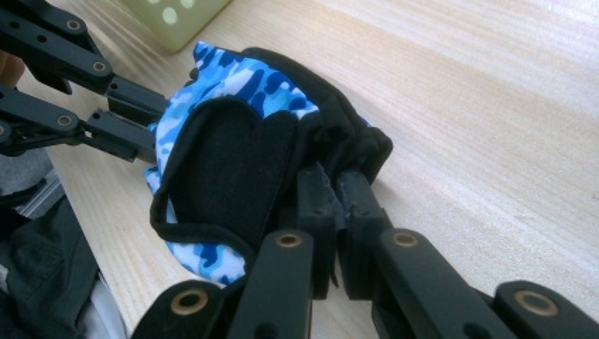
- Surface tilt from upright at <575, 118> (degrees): 90°
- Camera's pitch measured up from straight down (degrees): 30°
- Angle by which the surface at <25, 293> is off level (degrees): 12°
